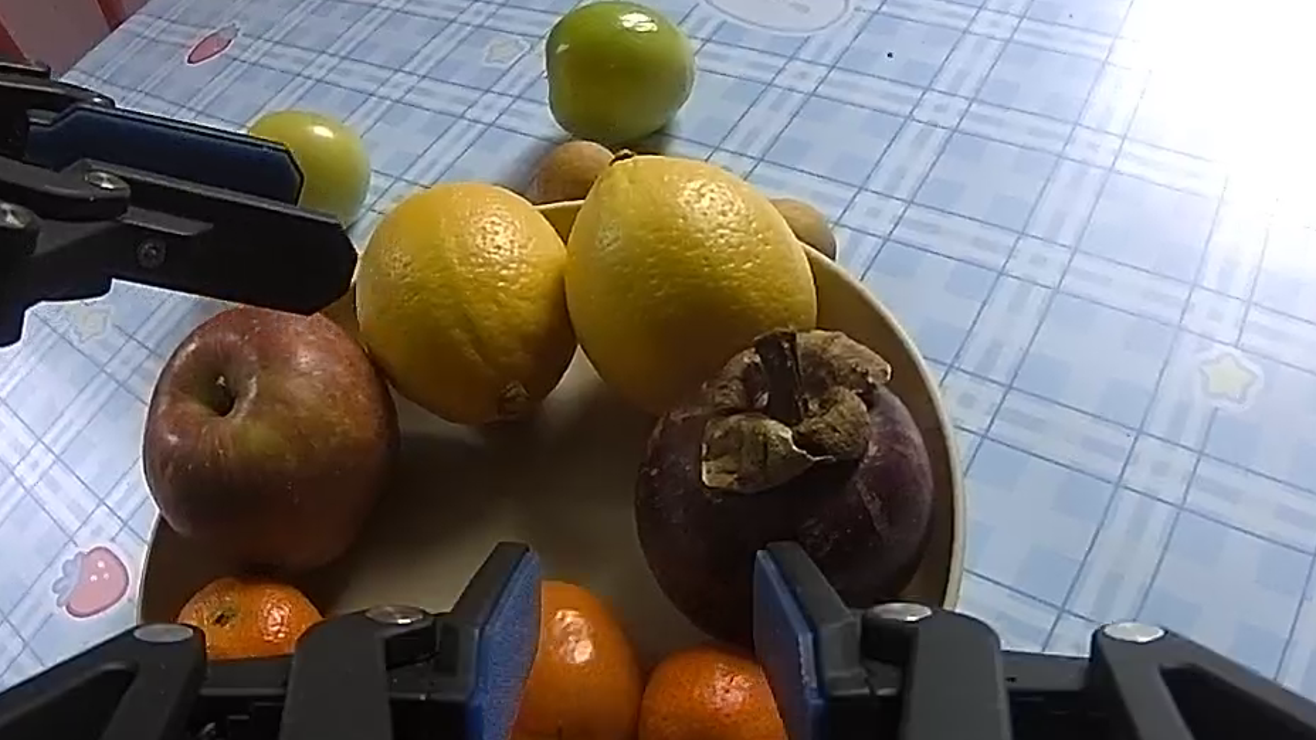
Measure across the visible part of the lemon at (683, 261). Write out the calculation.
Actual size ≈ 5.5 cm
Edges: (574, 327), (776, 206)
Size in pixels = √((776 - 574)² + (327 - 206)²) = 235 px
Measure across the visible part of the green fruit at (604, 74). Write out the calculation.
Actual size ≈ 4.8 cm
Edges: (546, 74), (695, 74)
Size in pixels = 695 - 546 = 149 px
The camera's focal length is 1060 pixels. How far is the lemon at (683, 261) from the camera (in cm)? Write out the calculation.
Distance from the camera = focal length · actual size / size in pixels = 1060 · 5.5 / 235 = 24.8 cm
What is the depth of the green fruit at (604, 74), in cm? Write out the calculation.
Distance from the camera = focal length · actual size / size in pixels = 1060 · 4.8 / 149 = 34.1 cm
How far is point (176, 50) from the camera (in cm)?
49.8
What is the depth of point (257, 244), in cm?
17.4
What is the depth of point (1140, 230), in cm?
27.8
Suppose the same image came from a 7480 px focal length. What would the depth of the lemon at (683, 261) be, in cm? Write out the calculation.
Distance from the camera = focal length · actual size / size in pixels = 7480 · 5.5 / 235 = 175.1 cm
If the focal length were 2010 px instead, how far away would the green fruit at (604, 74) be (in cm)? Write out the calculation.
Distance from the camera = focal length · actual size / size in pixels = 2010 · 4.8 / 149 = 64.8 cm
